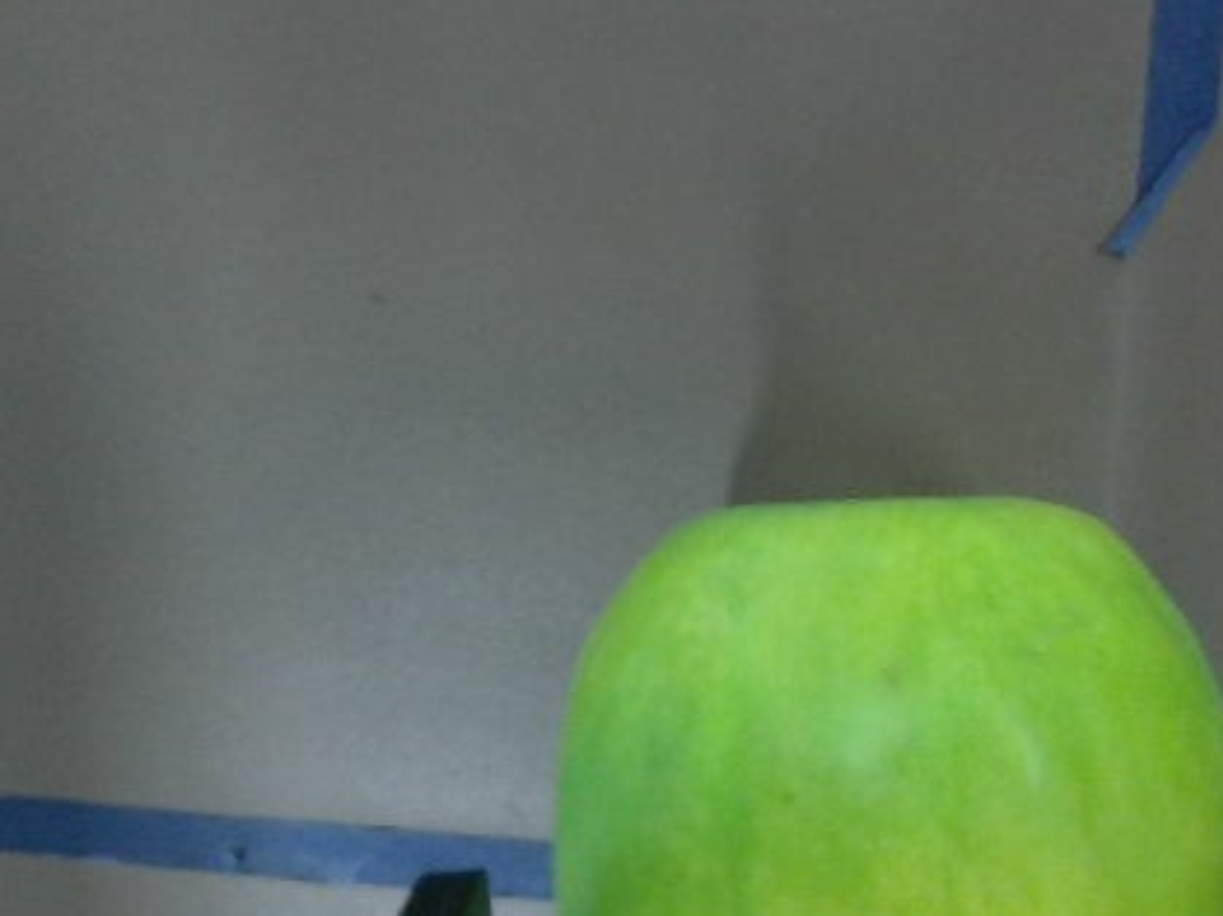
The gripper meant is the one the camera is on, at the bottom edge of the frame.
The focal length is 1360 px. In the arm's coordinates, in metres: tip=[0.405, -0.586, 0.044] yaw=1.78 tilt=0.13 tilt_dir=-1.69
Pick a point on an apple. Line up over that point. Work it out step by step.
Apple: pixel (909, 806)
Where the gripper would land: (876, 899)
Offset right in the image ≈ 0.004 m
Offset up in the image ≈ 0.020 m
Image right, in the arm's axes = (cos(yaw), sin(yaw)) = (cos(1.78), sin(1.78)) = (-0.208, 0.978)
Image up, in the arm's axes = (-sin(yaw), cos(yaw)) = (-0.978, -0.208)
Move = offset right × image right + offset up × image up = 0.004 × (-0.208, 0.978) + 0.020 × (-0.978, -0.208) = (-0.020, 0.000) m
Target = tip + move = (0.405, -0.586) + (-0.020, 0.000) = (0.385, -0.586) m
Distance to move = √((-0.020)² + 0.000²) = 0.02000 m
Already lined up (within 0.02 m)? 0.02000 ≥ 0.02, so no
